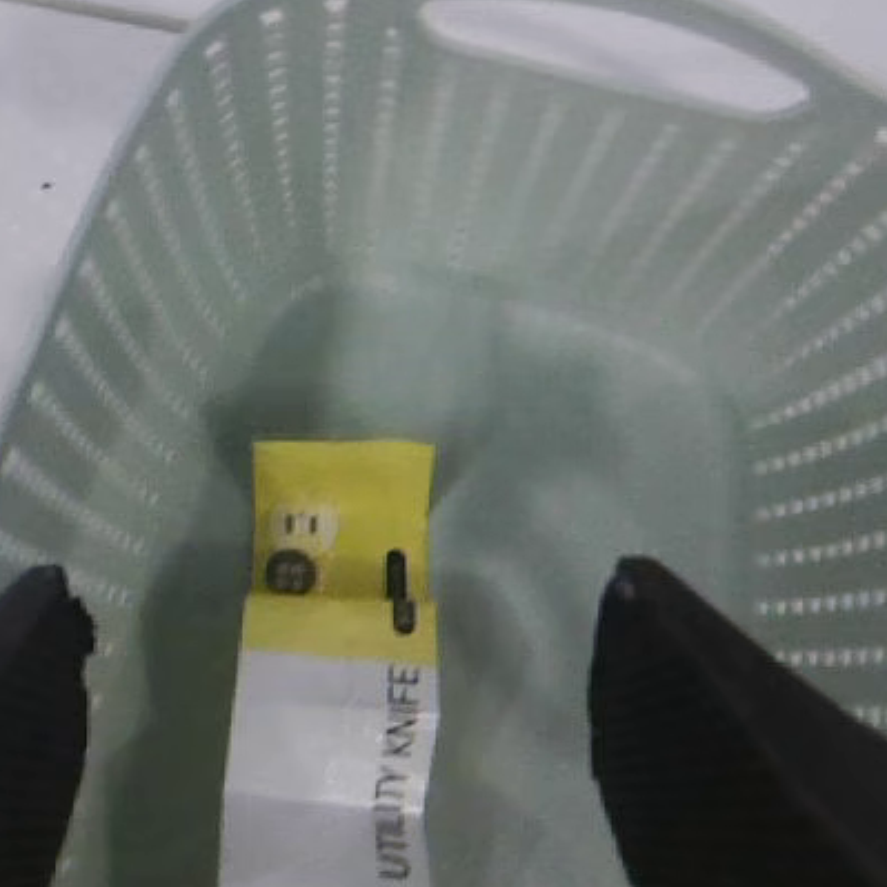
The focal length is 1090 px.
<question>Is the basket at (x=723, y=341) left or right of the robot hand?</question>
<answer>right</answer>
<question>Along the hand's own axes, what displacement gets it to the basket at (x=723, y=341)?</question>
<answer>right: 9.1 cm, down: 2.4 cm and forward: 12.6 cm</answer>
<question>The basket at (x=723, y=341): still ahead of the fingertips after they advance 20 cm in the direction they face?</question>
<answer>no</answer>
